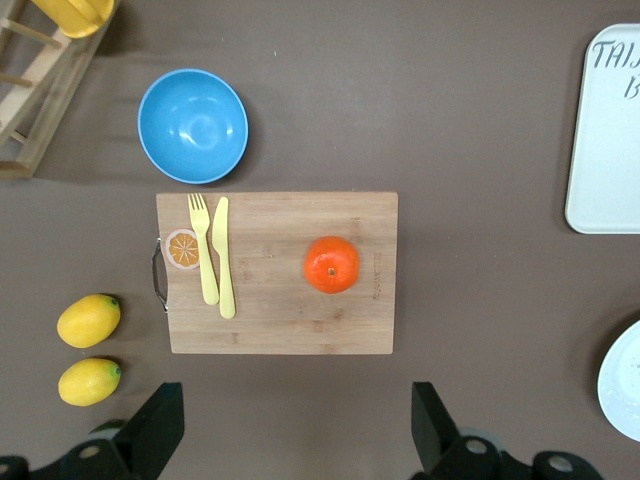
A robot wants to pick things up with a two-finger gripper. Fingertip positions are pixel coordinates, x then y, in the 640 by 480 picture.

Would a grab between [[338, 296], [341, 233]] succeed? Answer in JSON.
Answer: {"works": true}

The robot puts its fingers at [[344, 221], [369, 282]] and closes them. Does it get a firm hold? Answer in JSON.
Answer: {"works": false, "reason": "slips"}

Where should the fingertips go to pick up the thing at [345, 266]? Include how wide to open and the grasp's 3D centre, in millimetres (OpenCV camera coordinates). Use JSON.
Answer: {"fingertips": [[297, 265], [365, 263]], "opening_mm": 90, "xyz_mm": [11, 27, 513]}

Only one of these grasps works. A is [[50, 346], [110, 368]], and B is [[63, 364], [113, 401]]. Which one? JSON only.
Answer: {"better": "B", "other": "slips"}

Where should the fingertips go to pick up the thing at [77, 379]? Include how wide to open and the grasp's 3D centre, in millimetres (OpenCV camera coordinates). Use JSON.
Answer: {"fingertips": [[69, 358], [114, 399]], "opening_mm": 89, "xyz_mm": [-337, 197, 561]}

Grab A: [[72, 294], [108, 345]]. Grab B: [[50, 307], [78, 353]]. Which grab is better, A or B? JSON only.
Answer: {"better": "A", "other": "slips"}

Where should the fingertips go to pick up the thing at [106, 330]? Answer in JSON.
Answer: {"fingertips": [[73, 294], [111, 342]]}

